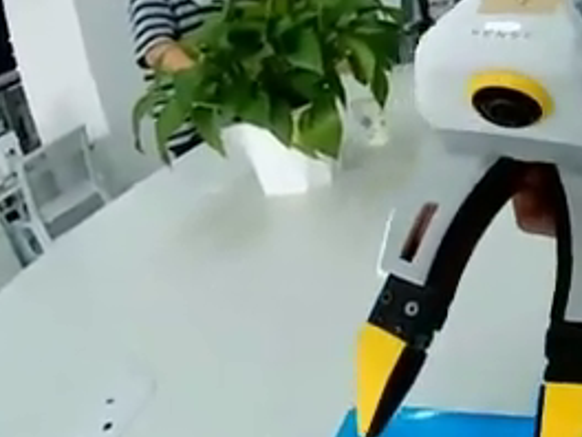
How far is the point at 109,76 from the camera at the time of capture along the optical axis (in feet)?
9.421

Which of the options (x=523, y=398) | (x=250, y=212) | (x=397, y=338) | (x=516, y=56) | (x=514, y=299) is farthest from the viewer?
(x=250, y=212)

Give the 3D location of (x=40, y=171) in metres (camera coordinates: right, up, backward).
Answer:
(-1.294, 0.257, -2.128)

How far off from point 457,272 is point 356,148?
667 millimetres

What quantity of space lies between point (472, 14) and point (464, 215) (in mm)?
83

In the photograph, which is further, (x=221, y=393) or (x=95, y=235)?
(x=95, y=235)

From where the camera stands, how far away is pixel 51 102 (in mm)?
3060

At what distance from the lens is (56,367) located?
46.9 cm

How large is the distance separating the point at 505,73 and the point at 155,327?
443 millimetres

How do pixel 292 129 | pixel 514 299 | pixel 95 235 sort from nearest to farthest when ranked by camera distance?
pixel 514 299, pixel 292 129, pixel 95 235

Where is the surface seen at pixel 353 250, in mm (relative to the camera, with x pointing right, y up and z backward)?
(67, -34, -494)

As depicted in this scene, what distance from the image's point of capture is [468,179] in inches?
6.84

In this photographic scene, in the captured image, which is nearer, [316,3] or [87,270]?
[316,3]

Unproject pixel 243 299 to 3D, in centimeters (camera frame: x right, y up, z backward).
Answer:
(-5.0, -8.1, -47.3)

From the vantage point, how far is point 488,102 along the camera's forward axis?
0.128 meters

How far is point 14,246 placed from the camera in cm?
219.7

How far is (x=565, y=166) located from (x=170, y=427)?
1.071 ft

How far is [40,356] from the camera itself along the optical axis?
50.5 centimetres

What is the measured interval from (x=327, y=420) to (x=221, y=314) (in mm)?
195

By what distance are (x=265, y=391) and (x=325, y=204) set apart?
0.341 m

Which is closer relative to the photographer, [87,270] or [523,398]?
[523,398]

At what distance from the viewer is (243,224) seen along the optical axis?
660 millimetres

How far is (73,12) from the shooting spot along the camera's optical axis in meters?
2.635
